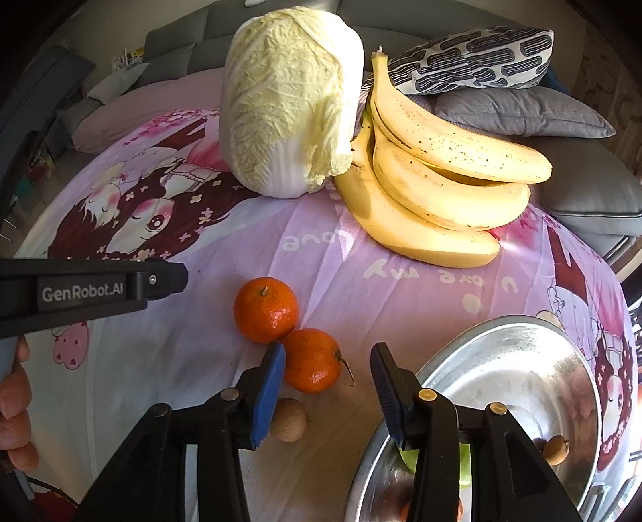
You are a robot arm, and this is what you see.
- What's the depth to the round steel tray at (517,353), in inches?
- Depth: 5.5 in.
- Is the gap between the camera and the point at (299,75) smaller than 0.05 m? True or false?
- false
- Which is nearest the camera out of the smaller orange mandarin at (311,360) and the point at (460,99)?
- It's the smaller orange mandarin at (311,360).
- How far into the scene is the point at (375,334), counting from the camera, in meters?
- Approximately 0.159 m.
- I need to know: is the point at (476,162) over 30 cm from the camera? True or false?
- false
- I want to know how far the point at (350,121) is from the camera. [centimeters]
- Looks like 13.5 cm.
